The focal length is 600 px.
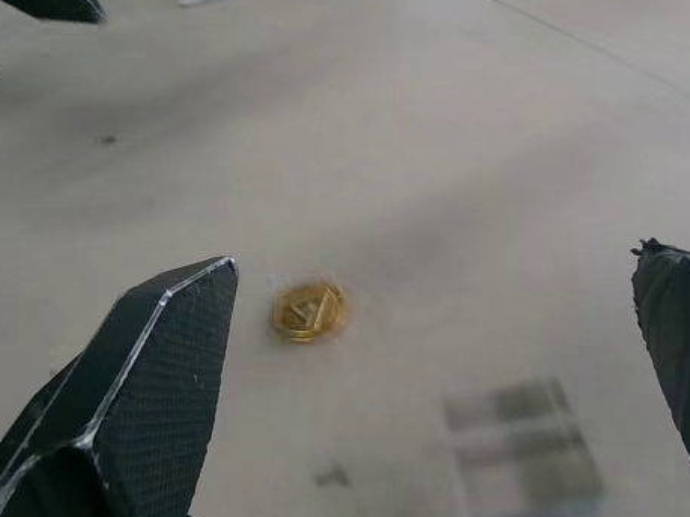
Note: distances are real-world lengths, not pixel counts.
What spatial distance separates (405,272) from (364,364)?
0.125ft

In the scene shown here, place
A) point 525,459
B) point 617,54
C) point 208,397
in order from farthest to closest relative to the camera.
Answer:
point 617,54, point 525,459, point 208,397

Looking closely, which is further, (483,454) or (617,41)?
(617,41)

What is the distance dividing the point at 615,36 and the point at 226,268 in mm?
286

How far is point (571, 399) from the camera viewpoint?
168 mm

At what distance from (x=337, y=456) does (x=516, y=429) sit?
0.166 feet

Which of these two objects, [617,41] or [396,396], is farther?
[617,41]

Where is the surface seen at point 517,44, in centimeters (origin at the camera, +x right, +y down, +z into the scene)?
(9.3, -11.5, 30.9)

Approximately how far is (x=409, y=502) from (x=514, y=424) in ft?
0.120

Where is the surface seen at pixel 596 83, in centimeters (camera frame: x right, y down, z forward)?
(12.1, -8.5, 27.6)

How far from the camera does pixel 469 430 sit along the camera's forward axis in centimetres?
16.9

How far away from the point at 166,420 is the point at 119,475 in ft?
0.037

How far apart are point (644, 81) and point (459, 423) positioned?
0.201 metres

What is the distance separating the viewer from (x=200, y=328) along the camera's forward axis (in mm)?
87

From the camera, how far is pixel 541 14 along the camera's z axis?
32.9 cm

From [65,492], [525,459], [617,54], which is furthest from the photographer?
[617,54]

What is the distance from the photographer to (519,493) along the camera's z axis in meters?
0.156

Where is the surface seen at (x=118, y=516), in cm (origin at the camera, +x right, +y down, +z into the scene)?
(-2.4, 2.7, 6.4)

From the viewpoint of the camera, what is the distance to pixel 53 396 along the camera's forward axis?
6.5 cm

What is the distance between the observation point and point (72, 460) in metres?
0.060

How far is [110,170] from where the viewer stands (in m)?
0.269

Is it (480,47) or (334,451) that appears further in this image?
(480,47)

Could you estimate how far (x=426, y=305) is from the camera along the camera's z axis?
0.198 metres
